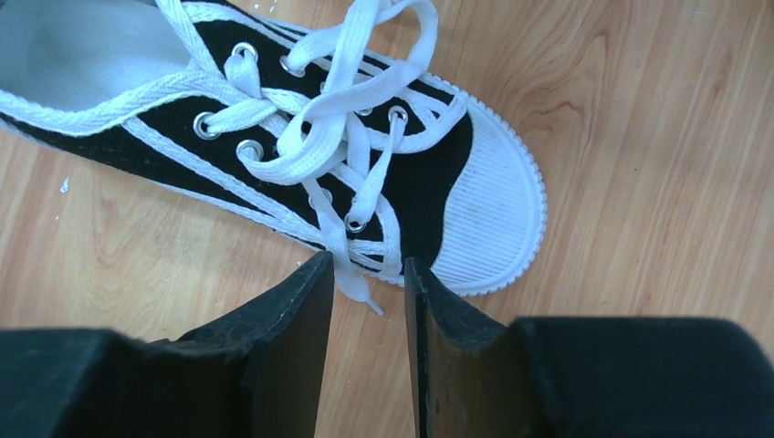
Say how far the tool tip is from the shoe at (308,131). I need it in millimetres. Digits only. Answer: 54
